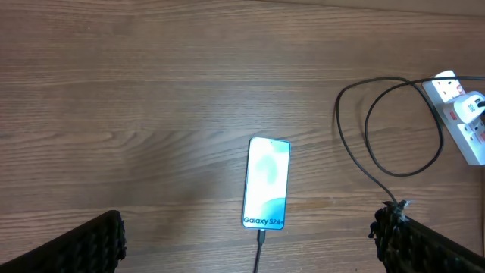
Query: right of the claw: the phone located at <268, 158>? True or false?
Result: True
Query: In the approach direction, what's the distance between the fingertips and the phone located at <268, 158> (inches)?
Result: About 12.3 inches.
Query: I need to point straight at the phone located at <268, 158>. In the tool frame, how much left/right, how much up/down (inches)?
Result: Right 1.8 inches, then down 6.3 inches.
